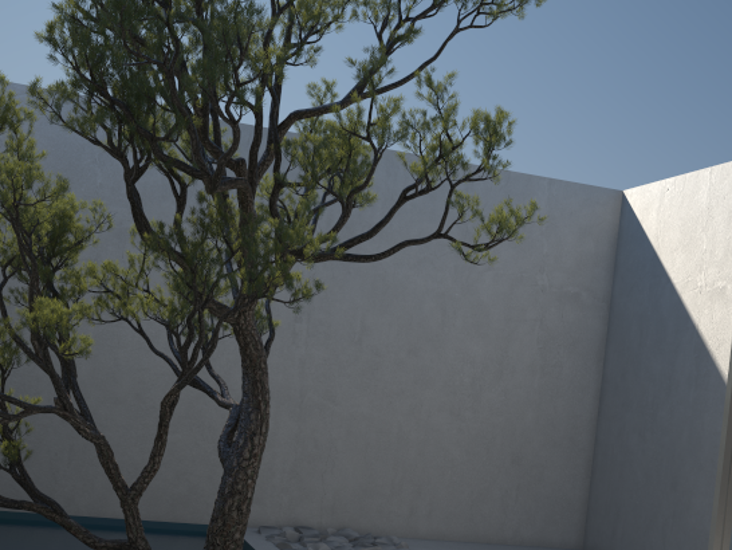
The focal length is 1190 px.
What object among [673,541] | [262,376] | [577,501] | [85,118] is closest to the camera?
[85,118]

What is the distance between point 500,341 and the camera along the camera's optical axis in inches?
344

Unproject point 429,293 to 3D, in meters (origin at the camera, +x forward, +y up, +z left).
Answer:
(8.61, -0.13, -0.46)

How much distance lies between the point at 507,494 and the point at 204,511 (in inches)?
88.1

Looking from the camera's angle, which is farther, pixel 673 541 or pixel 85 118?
pixel 673 541

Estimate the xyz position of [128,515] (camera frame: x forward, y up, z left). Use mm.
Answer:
(5089, -1035, 1024)

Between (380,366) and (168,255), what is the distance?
3926mm

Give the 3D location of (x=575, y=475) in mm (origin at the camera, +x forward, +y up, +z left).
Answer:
(8833, -1515, -1592)

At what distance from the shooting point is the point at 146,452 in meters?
8.03

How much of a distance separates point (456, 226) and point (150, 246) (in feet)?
14.1

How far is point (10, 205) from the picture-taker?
4569mm

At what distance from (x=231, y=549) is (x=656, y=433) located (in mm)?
3860

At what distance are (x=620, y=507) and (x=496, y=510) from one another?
0.92 meters

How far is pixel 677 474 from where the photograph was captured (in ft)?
25.1

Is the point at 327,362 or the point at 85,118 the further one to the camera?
the point at 327,362

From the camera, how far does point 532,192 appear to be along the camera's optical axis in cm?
887

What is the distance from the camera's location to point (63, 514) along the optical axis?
516 centimetres

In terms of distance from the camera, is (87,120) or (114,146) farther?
(114,146)

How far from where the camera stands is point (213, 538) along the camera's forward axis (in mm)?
5143

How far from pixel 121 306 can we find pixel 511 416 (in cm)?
376

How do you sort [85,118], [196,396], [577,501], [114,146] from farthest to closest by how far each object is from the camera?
[577,501]
[196,396]
[114,146]
[85,118]

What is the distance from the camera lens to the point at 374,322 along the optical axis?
8493 mm

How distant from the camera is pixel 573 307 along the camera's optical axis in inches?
350
